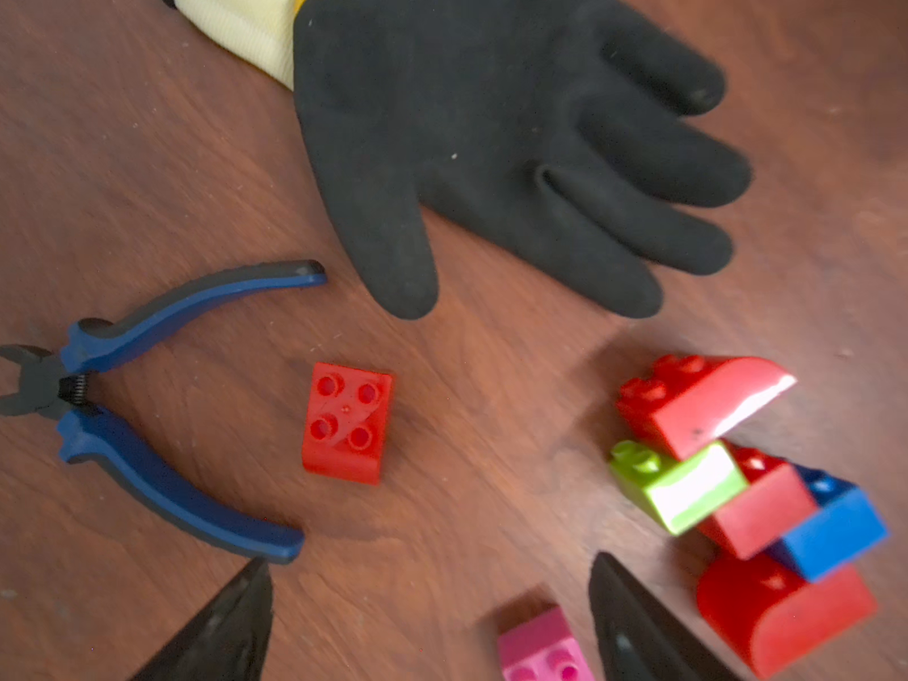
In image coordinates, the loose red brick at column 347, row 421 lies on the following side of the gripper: left.
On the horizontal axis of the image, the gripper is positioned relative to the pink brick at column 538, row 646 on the left.
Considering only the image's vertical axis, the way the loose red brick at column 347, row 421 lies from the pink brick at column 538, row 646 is up.
